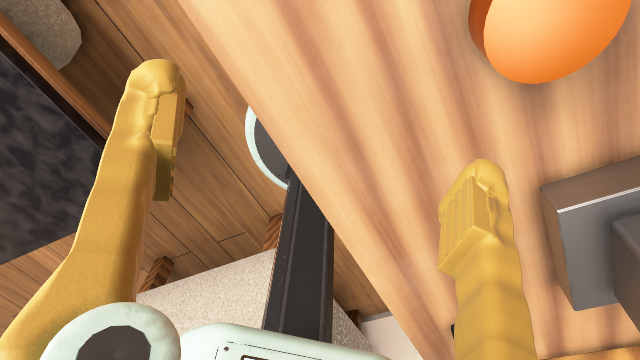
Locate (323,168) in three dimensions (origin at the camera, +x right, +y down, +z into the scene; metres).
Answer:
(0.003, -0.009, 0.290)

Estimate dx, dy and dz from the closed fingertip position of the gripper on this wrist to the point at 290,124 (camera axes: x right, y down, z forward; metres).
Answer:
(-0.024, -0.028, 0.132)

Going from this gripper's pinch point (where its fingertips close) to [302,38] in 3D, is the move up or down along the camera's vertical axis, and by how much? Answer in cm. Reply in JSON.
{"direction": "up", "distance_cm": 7.6}

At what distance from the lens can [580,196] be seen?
26.6 centimetres

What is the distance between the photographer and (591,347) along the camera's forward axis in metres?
0.431

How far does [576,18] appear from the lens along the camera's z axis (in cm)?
18.5

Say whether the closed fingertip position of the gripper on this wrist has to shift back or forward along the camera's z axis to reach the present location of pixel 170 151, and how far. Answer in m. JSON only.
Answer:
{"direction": "back", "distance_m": 0.041}

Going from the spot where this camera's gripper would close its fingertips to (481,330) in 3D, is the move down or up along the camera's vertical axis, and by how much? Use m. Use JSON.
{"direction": "down", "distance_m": 0.048}

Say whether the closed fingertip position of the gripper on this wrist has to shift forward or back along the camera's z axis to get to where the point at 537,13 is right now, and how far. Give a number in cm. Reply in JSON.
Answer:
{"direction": "forward", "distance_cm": 5.0}

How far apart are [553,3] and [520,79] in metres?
0.040

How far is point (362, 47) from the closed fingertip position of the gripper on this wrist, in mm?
121

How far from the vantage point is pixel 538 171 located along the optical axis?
282mm

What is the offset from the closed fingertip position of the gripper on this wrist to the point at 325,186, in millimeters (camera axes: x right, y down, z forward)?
(2, 18, 166)

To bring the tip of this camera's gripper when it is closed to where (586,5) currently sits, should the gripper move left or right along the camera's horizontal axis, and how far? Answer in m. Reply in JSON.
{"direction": "right", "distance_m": 0.131}

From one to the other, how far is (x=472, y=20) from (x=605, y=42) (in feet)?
0.225

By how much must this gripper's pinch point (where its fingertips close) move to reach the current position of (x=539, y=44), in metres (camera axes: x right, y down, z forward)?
(0.115, -0.059, 0.059)

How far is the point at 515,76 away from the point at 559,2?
0.131ft

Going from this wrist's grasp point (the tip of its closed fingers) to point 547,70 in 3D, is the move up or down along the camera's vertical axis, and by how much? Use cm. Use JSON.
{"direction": "up", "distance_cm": 4.8}

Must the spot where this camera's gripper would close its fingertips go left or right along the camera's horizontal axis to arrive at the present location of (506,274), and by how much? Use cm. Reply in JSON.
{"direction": "right", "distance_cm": 4.7}

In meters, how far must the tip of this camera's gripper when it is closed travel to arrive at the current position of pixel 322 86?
0.123
